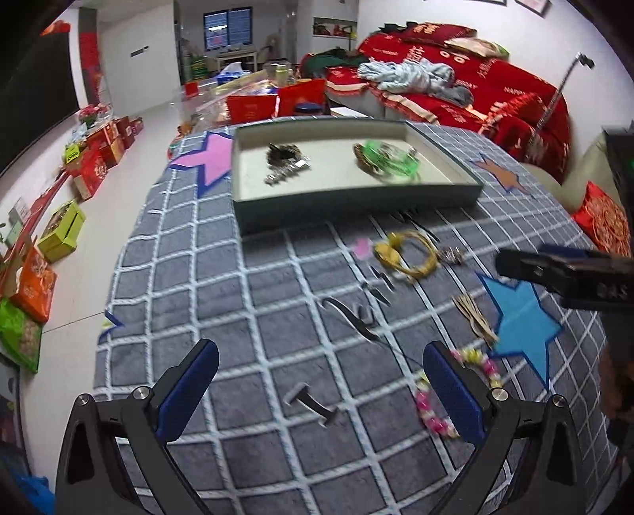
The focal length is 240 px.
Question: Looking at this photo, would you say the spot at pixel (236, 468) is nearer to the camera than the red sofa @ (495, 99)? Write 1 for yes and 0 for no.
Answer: 1

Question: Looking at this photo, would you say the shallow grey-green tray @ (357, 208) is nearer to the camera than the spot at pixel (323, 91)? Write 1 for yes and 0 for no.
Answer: 1

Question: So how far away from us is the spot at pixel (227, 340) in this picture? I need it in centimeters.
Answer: 15.4 cm

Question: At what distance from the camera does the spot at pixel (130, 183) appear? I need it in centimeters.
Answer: 132.0 cm

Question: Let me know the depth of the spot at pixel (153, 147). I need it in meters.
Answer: 1.703 m

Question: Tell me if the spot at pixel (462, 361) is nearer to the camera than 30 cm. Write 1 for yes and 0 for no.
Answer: 1

